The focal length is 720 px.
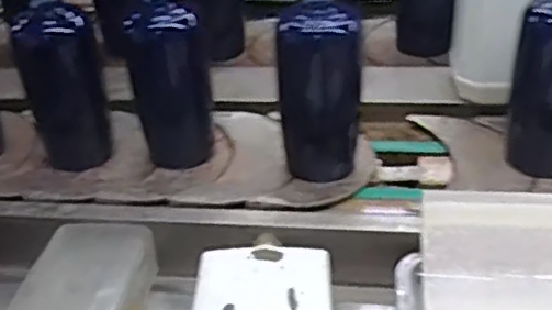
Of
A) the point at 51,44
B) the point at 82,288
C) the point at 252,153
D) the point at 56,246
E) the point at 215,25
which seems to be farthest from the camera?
the point at 215,25

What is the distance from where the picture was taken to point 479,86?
2.617 ft

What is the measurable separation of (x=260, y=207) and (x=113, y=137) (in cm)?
20.4

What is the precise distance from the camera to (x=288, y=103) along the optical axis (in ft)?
2.338

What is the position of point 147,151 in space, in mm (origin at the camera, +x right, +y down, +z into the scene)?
(-139, -4, 778)

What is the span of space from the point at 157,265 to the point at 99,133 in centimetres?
19.5

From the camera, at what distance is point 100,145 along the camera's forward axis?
30.68 inches

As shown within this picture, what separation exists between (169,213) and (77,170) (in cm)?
14.2

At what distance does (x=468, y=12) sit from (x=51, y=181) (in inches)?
18.52

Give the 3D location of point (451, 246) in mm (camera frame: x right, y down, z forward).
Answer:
(149, 78, 622)

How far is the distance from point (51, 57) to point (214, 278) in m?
0.303

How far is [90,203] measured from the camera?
2.324ft

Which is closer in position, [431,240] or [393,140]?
[431,240]

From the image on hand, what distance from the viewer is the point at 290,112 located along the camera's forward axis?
71.6 centimetres

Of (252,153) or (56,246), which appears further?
(252,153)

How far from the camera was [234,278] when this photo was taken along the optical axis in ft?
1.881

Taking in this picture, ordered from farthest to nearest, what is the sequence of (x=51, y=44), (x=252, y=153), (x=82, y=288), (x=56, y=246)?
(x=252, y=153) → (x=51, y=44) → (x=56, y=246) → (x=82, y=288)

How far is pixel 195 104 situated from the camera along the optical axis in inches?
30.41

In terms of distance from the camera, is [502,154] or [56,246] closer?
[56,246]

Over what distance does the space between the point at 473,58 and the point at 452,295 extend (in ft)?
0.981

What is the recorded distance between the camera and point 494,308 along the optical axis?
58.2cm

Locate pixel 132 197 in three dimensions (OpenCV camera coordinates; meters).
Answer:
(-0.144, 0.042, 0.723)

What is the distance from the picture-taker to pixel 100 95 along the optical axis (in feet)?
2.539
